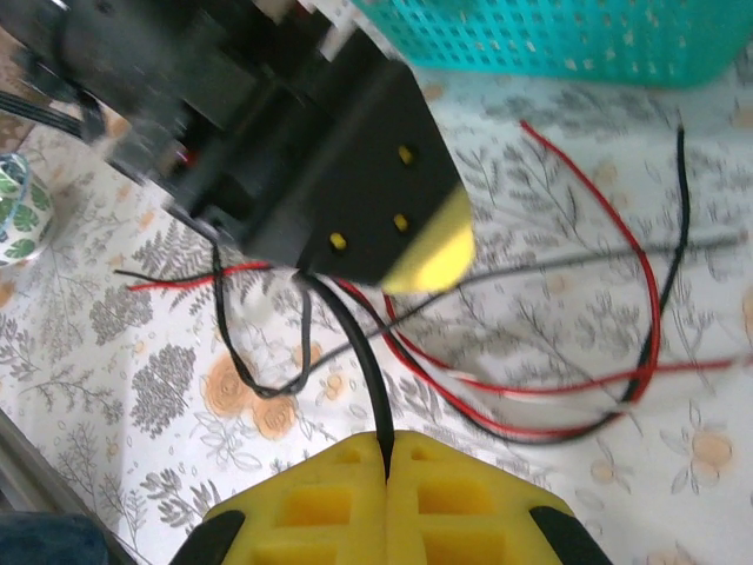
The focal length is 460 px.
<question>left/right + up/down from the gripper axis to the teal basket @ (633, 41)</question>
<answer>11.9 cm to the right, then 8.4 cm up</answer>
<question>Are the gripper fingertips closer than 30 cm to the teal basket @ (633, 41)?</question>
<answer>yes</answer>
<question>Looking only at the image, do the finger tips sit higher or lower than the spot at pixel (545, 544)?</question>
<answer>higher</answer>
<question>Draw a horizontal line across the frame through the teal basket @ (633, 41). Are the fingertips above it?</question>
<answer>no</answer>
